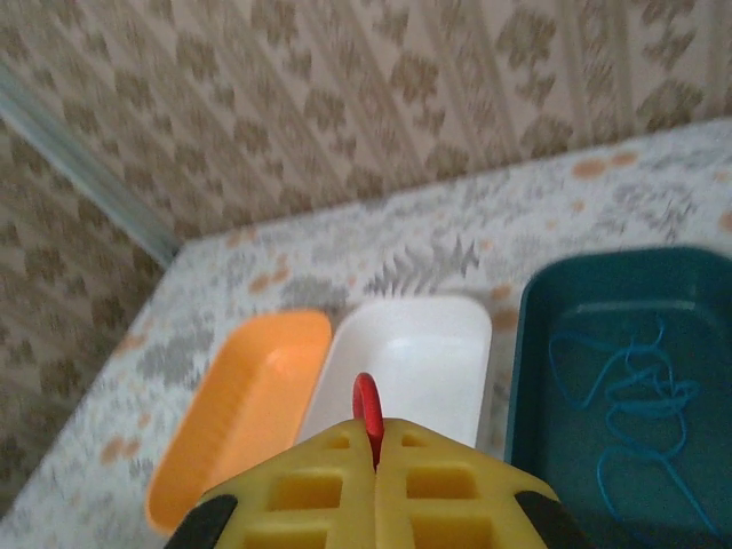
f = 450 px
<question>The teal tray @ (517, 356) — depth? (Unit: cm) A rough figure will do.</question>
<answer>approx. 36 cm</answer>
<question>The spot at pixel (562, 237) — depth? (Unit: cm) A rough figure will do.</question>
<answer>approx. 50 cm</answer>
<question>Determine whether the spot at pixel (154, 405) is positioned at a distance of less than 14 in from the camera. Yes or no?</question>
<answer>no</answer>
